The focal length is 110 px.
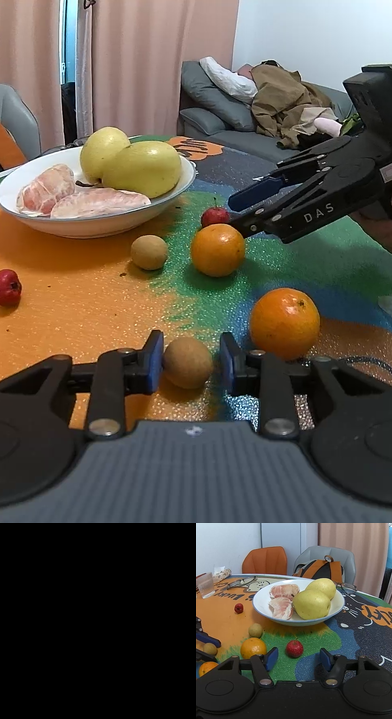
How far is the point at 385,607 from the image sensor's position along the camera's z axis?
0.904 feet

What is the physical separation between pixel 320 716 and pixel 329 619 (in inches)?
8.55

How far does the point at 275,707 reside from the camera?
0.04 meters

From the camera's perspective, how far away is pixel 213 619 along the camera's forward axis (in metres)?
0.25

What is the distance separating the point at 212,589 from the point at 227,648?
37.0 centimetres

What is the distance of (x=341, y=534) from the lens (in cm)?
96.4

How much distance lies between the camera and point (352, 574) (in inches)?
23.25

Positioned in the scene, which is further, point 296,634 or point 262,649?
point 296,634

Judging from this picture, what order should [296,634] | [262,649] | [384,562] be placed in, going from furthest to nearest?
[384,562], [296,634], [262,649]

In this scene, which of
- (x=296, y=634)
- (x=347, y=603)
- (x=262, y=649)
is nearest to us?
(x=262, y=649)

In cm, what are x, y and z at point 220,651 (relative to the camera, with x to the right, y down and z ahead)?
(-13.5, 5.6, 16.9)

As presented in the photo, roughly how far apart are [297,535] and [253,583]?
2.602 ft

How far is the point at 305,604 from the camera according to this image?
18.8cm

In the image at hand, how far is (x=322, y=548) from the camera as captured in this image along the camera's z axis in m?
0.73

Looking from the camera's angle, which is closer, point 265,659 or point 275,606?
point 265,659

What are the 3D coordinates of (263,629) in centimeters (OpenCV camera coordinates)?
(-6.0, 1.7, 21.4)

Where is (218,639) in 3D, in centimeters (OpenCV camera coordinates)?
(-14.4, 3.4, 17.5)

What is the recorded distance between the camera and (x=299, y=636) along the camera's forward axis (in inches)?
7.82

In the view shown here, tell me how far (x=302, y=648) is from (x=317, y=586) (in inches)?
5.52

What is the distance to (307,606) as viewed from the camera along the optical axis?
18.5cm

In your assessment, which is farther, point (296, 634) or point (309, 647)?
point (296, 634)

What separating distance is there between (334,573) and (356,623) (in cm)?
49.0
